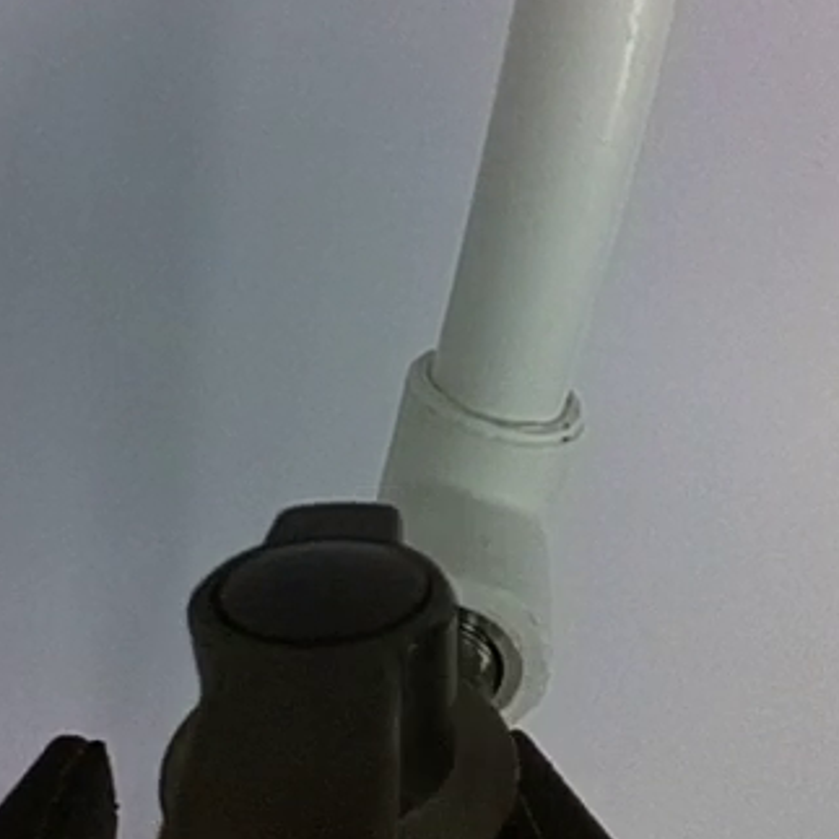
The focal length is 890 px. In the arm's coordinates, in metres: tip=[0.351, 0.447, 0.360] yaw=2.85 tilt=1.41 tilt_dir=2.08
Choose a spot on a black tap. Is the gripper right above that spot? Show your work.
Black tap: pixel (315, 609)
Going straight down, the gripper lands: left of the picture
Error right in the picture ~ 0.019 m
Error up in the picture ~ 0.023 m
Picture right, in the arm's axes = (cos(yaw), sin(yaw)) = (cos(2.85), sin(2.85)) = (-0.958, 0.287)
Picture up, in the arm's axes = (-sin(yaw), cos(yaw)) = (-0.287, -0.958)
Move = error right * picture right + error up * picture up = 0.019 * (-0.958, 0.287) + 0.023 * (-0.287, -0.958) = (-0.025, -0.017) m
New position = tip + move = (0.351, 0.447) + (-0.025, -0.017) = (0.326, 0.430) m
Length of the move = sqrt((-0.025)**2 + (-0.017)**2) = 0.030 m
Lined up (within 0.02 m)? 0.030 >= 0.02, so no
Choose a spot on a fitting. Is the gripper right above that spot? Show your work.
Fitting: pixel (484, 507)
Going straight down, the gripper lands: left of the picture
Error right in the picture ~ 0.044 m
Error up in the picture ~ -0.048 m
Picture right, in the arm's axes = (cos(yaw), sin(yaw)) = (cos(2.85), sin(2.85)) = (-0.958, 0.287)
Picture up, in the arm's axes = (-sin(yaw), cos(yaw)) = (-0.287, -0.958)
Move = error right * picture right + error up * picture up = 0.044 * (-0.958, 0.287) + (-0.048) * (-0.287, -0.958) = (-0.028, 0.059) m
New position = tip + move = (0.351, 0.447) + (-0.028, 0.059) = (0.323, 0.506) m
Length of the move = sqrt((-0.028)**2 + 0.059**2) = 0.065 m
Lined up (within 0.02 m)? 0.065 >= 0.02, so no
